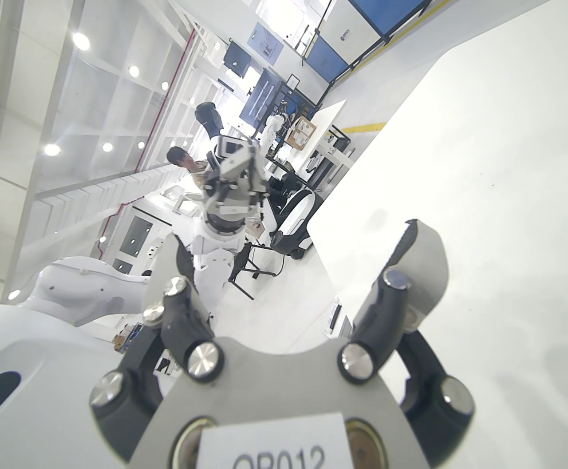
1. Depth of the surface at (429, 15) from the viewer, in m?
approximately 2.241 m
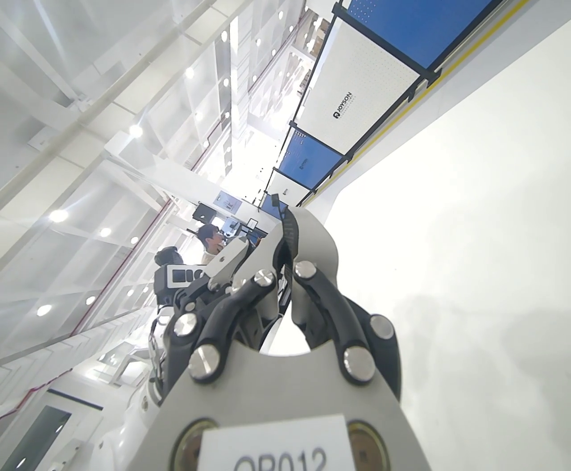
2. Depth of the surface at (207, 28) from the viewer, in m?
approximately 5.204 m
